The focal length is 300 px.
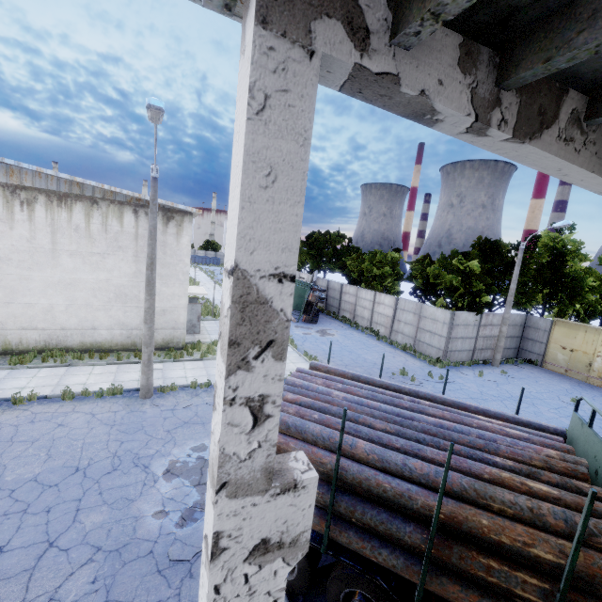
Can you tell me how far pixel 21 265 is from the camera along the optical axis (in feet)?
46.1

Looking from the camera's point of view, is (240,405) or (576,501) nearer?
(240,405)

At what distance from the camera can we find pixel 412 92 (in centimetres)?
196

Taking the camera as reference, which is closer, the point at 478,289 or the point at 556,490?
the point at 556,490

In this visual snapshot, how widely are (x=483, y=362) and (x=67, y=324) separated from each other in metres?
26.4

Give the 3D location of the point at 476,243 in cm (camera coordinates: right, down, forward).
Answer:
(1502, -495, 2577)

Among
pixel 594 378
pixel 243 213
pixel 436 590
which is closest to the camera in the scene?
pixel 243 213

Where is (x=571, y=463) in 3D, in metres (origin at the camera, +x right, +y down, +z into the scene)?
(4.42, 2.65, 4.92)

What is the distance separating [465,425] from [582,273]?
28.3 metres

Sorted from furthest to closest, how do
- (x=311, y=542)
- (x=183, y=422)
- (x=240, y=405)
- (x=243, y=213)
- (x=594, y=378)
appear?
1. (x=594, y=378)
2. (x=183, y=422)
3. (x=311, y=542)
4. (x=240, y=405)
5. (x=243, y=213)

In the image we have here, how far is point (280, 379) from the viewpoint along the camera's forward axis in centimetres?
196

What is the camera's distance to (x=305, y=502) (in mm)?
2248

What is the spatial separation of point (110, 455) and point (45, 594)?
3692 millimetres

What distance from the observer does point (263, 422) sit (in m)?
1.97

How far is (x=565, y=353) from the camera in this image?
21.8 metres

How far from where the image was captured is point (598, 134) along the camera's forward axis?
9.51 feet

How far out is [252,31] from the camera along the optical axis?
1.52 m

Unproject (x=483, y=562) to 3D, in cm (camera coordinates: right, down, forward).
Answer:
(245, 352, 405)

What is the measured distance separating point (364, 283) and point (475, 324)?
10945mm

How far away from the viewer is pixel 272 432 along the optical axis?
2008mm

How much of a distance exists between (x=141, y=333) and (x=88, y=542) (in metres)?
11.8

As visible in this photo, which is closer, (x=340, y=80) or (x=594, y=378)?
(x=340, y=80)

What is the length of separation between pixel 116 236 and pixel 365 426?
15.5 meters
